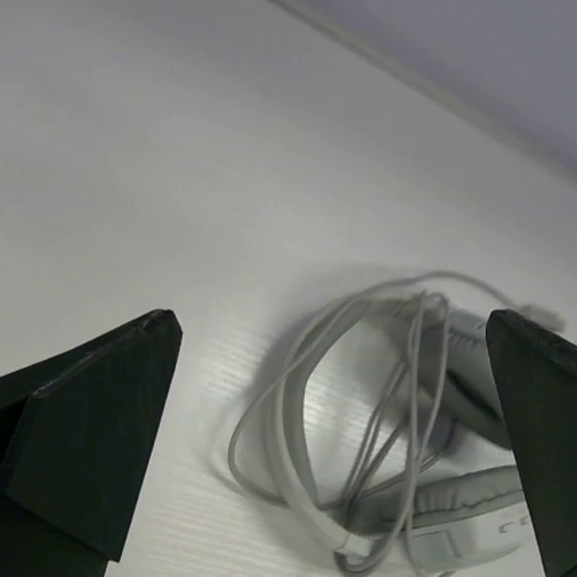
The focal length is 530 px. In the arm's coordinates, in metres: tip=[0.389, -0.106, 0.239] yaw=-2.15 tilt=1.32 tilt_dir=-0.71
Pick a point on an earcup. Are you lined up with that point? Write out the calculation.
Earcup: at (471, 495)
Going straight down, the gripper lands at: (190, 413)
Offset right in the image ≈ 0.158 m
Offset up in the image ≈ -0.052 m
Image right, in the arm's axes = (cos(yaw), sin(yaw)) = (cos(-2.15), sin(-2.15)) = (-0.547, -0.837)
Image up, in the arm's axes = (-sin(yaw), cos(yaw)) = (0.837, -0.547)
Move = offset right * image right + offset up * image up = 0.158 * (-0.547, -0.837) + (-0.052) * (0.837, -0.547) = (-0.130, -0.104) m
Target = tip + move = (0.389, -0.106) + (-0.130, -0.104) = (0.259, -0.210) m
Distance to move = sqrt((-0.130)^2 + (-0.104)^2) = 0.166 m
Lined up (within 0.02 m)? 0.166 >= 0.02, so no
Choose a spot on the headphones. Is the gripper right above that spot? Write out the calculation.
Headphones: at (462, 522)
Going straight down, the gripper lands at: (190, 413)
Offset right in the image ≈ 0.149 m
Offset up in the image ≈ -0.066 m
Image right, in the arm's axes = (cos(yaw), sin(yaw)) = (cos(-2.15), sin(-2.15)) = (-0.547, -0.837)
Image up, in the arm's axes = (-sin(yaw), cos(yaw)) = (0.837, -0.547)
Move = offset right * image right + offset up * image up = 0.149 * (-0.547, -0.837) + (-0.066) * (0.837, -0.547) = (-0.137, -0.089) m
Target = tip + move = (0.389, -0.106) + (-0.137, -0.089) = (0.252, -0.195) m
Distance to move = sqrt((-0.137)^2 + (-0.089)^2) = 0.163 m
Lined up (within 0.02 m)? 0.163 >= 0.02, so no
